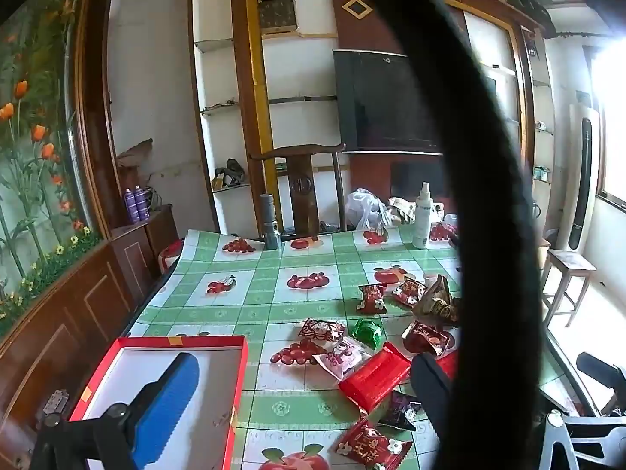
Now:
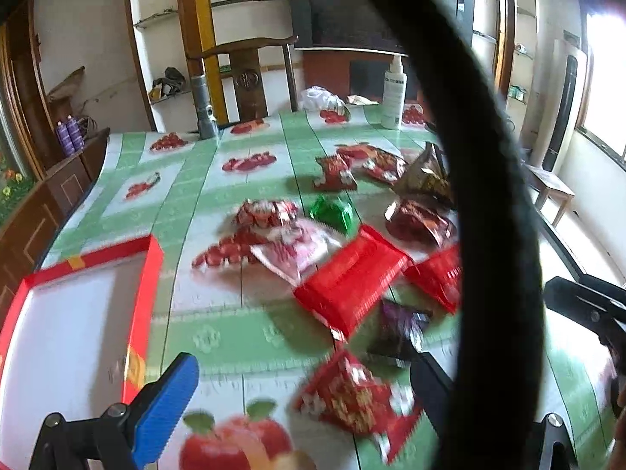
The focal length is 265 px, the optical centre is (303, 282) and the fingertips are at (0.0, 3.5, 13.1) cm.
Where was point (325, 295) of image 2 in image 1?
[357, 388]
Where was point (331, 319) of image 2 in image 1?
[360, 402]
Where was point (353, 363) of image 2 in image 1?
[370, 427]
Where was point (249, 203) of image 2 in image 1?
[311, 321]
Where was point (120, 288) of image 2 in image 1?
[215, 367]
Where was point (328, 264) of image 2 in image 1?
[361, 368]
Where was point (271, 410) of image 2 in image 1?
[320, 450]
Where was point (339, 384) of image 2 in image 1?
[360, 436]
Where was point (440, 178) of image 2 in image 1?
[445, 304]
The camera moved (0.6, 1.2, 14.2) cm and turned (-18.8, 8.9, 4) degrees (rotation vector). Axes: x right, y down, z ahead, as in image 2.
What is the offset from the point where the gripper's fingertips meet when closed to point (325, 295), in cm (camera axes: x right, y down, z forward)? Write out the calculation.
Same point in image 1: (357, 388)
Lens distortion: small
Without the rotation = (357, 388) rotated by (18.8, -8.9, -4) degrees = (316, 293)
Shift in x = 316 − 325 = -9 px, too small to triangulate
Depth ≈ 19.5 cm
Right of the camera = (x − centre x) × depth / focal length = (325 − 303) × 19.5 / 265 = 1.6 cm
Down from the camera = (y − centre y) × depth / focal length = (295 − 282) × 19.5 / 265 = 1.0 cm
Offset = (right, down, depth) − fingertips = (1.6, 1.0, 19.5) − (0.0, 3.5, 13.1) = (1.6, -2.5, 6.4) cm
Would the fingertips close on that exact spot? no
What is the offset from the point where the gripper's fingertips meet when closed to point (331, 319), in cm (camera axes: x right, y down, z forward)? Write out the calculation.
Same point in image 1: (360, 402)
Lens distortion: too large to triangulate
Depth ≈ 19.2 cm
Right of the camera = (x − centre x) × depth / focal length = (331 − 303) × 19.2 / 265 = 2.0 cm
Down from the camera = (y − centre y) × depth / focal length = (319 − 282) × 19.2 / 265 = 2.7 cm
Offset = (right, down, depth) − fingertips = (2.0, 2.7, 19.2) − (0.0, 3.5, 13.1) = (2.0, -0.8, 6.1) cm
Would the fingertips close on that exact spot? no
